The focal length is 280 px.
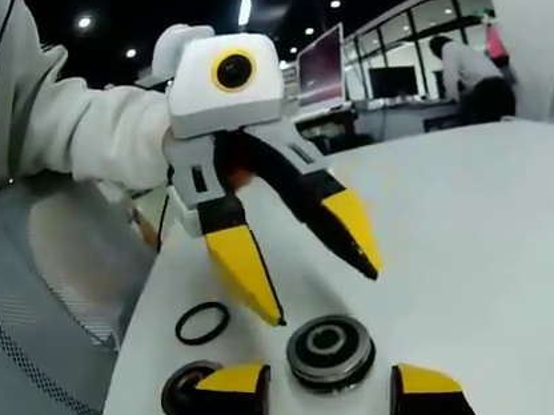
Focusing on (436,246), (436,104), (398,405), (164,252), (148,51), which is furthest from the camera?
(148,51)

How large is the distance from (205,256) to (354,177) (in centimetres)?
26.1

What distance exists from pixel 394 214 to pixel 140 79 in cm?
522.1

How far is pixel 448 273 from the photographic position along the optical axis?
0.163m

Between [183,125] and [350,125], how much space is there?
80.8cm

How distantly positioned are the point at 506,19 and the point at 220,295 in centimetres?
271.8

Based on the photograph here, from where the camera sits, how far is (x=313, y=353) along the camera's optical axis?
11.5 centimetres

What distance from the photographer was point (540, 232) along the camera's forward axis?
16.0cm

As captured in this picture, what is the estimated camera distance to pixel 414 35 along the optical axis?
10.937 feet

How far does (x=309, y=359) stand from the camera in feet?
0.371

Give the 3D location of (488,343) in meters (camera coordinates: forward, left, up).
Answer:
(0.100, -0.105, -0.069)

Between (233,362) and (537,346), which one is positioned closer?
(537,346)

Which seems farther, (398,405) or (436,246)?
(436,246)

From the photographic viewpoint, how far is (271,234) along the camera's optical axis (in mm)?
311

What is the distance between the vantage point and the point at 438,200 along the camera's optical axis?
0.274m

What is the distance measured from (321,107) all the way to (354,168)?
0.298 m

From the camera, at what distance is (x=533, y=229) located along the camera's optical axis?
167 millimetres

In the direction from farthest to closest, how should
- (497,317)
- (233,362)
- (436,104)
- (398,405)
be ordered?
(436,104) → (233,362) → (497,317) → (398,405)

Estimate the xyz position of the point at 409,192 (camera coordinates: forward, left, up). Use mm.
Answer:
(321, -163, 21)

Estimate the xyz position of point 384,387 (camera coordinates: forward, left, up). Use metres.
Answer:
(0.104, -0.047, -0.084)

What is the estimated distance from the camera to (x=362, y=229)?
13.5cm

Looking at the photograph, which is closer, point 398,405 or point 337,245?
point 398,405

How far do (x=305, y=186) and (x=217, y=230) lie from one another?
0.052 meters
